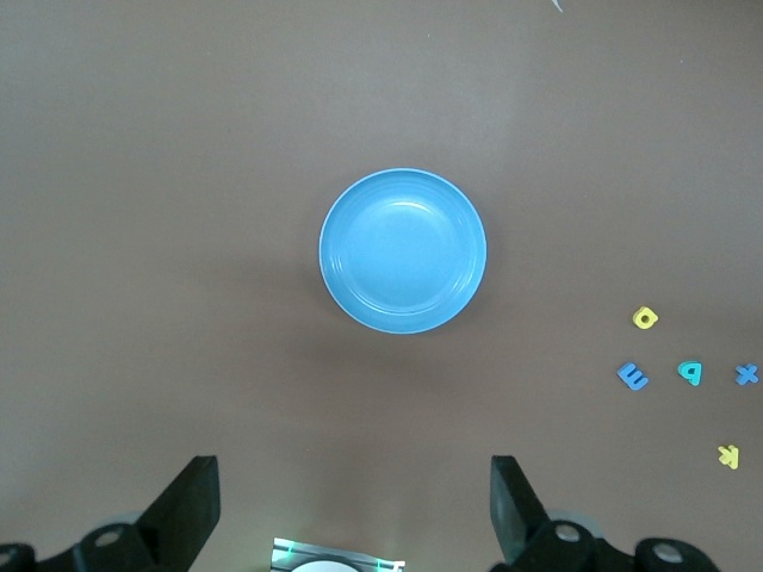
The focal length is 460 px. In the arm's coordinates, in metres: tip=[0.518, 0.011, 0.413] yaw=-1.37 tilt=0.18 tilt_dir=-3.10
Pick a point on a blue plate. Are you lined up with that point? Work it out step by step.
Blue plate: at (404, 250)
Going straight down, the gripper lands at: (386, 252)
Error right in the picture ≈ 0.022 m
Error up in the picture ≈ 0.002 m
Picture right, in the arm's axes = (cos(yaw), sin(yaw)) = (cos(-1.37), sin(-1.37)) = (0.199, -0.980)
Picture up, in the arm's axes = (-sin(yaw), cos(yaw)) = (0.980, 0.199)
Move = error right × picture right + error up × picture up = 0.022 × (0.199, -0.980) + 0.002 × (0.980, 0.199) = (0.006, -0.021) m
Goal = tip + move = (0.518, 0.011) + (0.006, -0.021) = (0.524, -0.010) m
Length of the move = √(0.006² + (-0.021)²) = 0.022 m
Lined up (within 0.02 m)? 0.022 ≥ 0.02, so no
